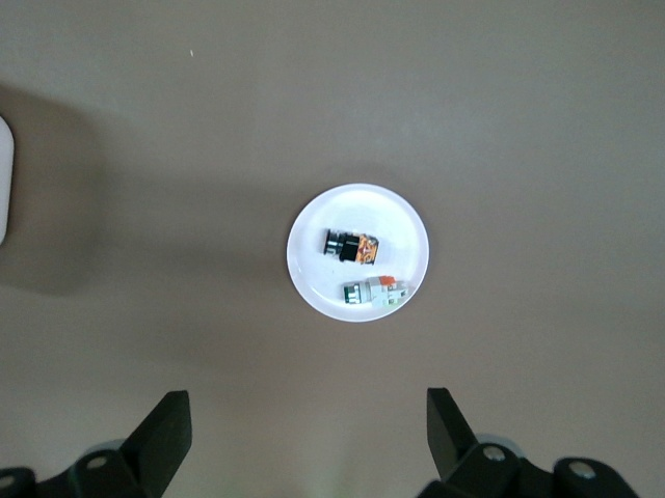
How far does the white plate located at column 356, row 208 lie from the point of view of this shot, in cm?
52.1 centimetres.

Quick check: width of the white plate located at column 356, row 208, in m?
0.186 metres, roughly.

